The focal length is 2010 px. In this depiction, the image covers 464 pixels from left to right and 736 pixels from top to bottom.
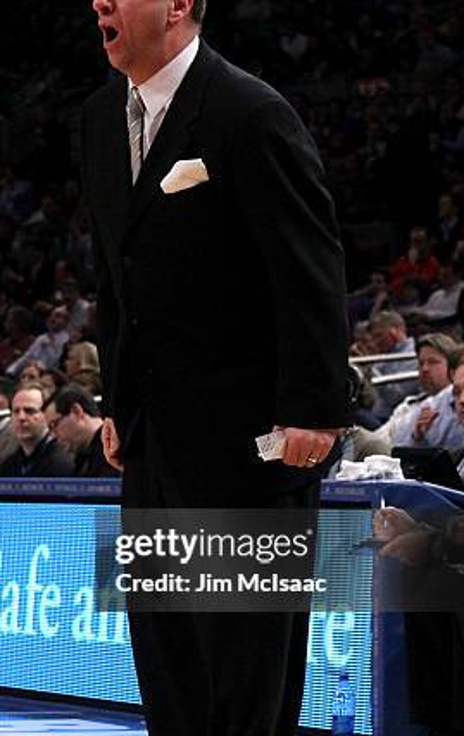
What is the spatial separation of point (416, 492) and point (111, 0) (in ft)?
10.6

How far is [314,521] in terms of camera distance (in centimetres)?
420

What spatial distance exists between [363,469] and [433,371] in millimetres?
2864

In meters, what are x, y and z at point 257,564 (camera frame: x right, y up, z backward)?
(0.05, -0.41, -4.20)

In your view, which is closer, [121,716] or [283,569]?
[283,569]

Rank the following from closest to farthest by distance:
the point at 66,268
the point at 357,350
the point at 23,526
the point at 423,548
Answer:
the point at 423,548 → the point at 23,526 → the point at 357,350 → the point at 66,268

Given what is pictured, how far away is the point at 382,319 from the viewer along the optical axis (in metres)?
12.4

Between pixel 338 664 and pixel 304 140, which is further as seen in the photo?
pixel 338 664

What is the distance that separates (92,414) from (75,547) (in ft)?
7.24

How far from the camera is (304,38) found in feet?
70.4

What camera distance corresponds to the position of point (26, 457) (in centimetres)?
1028

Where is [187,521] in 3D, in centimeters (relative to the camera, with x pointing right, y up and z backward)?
(-9, -32, -416)

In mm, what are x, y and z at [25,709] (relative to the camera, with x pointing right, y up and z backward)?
(-839, -1384, -8116)

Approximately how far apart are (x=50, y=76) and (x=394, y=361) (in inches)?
489

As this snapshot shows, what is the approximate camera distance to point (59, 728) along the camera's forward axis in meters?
7.44

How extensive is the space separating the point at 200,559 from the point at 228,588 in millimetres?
84

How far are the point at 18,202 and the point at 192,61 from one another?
55.1ft

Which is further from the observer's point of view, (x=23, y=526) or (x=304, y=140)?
(x=23, y=526)

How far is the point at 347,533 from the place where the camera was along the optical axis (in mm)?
7188

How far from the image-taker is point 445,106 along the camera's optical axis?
1806 centimetres

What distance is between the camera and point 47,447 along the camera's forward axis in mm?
10091

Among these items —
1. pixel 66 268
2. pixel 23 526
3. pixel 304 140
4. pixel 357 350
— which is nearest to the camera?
pixel 304 140

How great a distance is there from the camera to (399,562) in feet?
22.5
